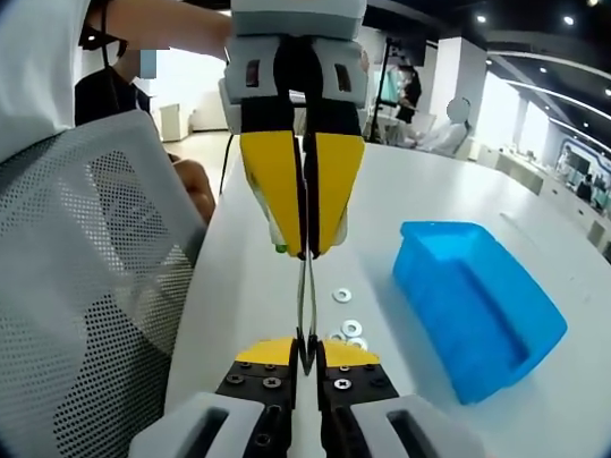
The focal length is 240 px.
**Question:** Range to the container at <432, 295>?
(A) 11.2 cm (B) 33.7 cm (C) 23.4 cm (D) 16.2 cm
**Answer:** D

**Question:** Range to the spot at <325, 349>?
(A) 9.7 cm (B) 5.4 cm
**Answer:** A

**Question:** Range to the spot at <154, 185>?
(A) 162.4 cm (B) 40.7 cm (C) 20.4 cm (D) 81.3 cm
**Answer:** C

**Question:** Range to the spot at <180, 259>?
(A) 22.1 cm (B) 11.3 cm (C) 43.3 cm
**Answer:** A

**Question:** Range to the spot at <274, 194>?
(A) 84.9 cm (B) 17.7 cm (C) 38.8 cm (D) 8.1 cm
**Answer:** D

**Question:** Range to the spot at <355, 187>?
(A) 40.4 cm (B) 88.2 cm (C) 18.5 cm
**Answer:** A

